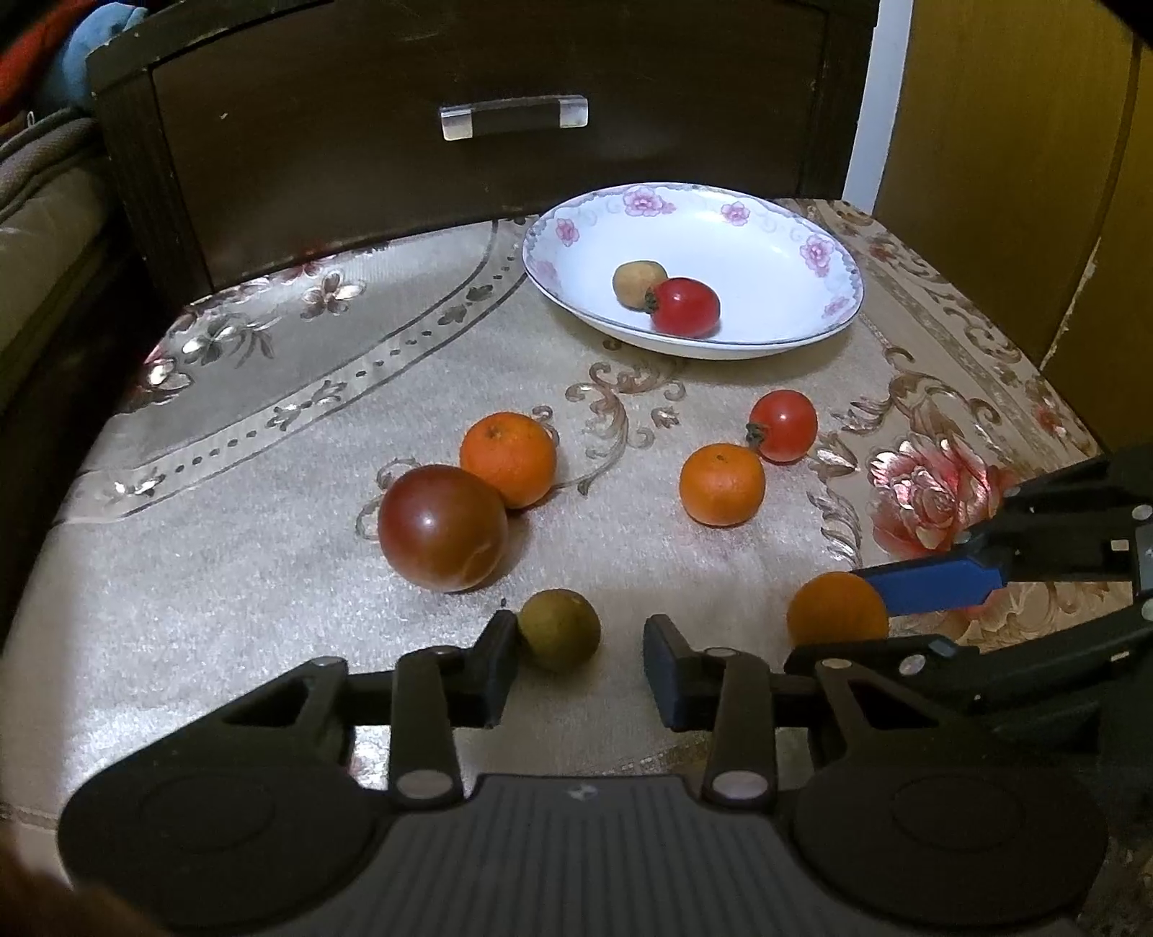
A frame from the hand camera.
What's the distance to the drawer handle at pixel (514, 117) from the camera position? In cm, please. 25.7cm
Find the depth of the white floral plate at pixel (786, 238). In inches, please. 11.1in
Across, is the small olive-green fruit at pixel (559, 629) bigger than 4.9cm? no
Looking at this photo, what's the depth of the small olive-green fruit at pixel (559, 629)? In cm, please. 14.4cm
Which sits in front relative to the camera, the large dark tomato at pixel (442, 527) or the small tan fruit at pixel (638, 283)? the large dark tomato
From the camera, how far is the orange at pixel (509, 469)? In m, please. 0.179m
